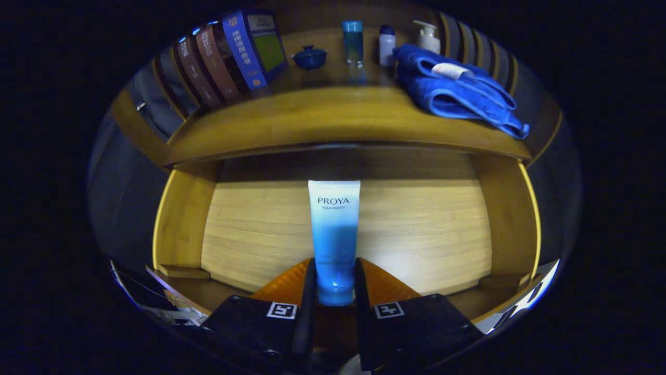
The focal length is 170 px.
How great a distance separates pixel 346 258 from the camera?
0.121 m

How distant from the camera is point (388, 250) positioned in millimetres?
197

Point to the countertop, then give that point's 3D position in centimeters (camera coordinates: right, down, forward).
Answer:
[312,117], at (-2.4, -8.8, 15.3)

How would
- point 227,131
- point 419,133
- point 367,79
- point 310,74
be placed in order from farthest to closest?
point 310,74 > point 367,79 > point 227,131 > point 419,133

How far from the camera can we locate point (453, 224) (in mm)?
197

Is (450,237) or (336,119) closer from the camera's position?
(336,119)

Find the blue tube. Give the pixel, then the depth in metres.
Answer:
[334,235], 0.117 metres

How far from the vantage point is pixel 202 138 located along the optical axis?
168 mm

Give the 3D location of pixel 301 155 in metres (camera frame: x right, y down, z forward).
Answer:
(-0.057, -0.071, 0.265)

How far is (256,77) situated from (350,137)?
0.789ft

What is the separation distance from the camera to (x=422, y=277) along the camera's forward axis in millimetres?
175

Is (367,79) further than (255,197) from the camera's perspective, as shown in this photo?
No

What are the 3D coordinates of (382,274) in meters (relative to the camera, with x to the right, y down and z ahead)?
(0.033, 0.066, 0.108)

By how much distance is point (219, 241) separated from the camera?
218mm

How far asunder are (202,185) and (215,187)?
0.036 meters

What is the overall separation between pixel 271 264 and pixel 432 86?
301 mm

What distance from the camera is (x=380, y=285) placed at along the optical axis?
0.091 meters

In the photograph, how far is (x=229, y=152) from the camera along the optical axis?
0.147 metres

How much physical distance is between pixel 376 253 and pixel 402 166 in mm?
148

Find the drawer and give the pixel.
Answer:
(499, 219)
